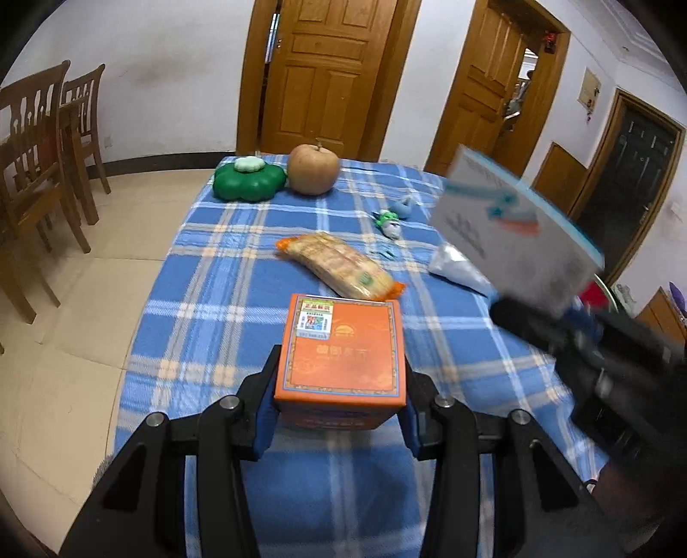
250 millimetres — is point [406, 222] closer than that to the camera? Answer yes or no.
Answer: no
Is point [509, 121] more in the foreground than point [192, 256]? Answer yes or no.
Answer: no
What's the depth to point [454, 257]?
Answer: The camera is 229 millimetres from point [454, 257].
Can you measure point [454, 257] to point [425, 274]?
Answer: Around 32 millimetres, point to point.
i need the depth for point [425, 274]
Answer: I'd say 243 millimetres.
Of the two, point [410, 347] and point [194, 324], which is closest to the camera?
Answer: Point [194, 324] is closest.
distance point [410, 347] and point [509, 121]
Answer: About 2750 millimetres.
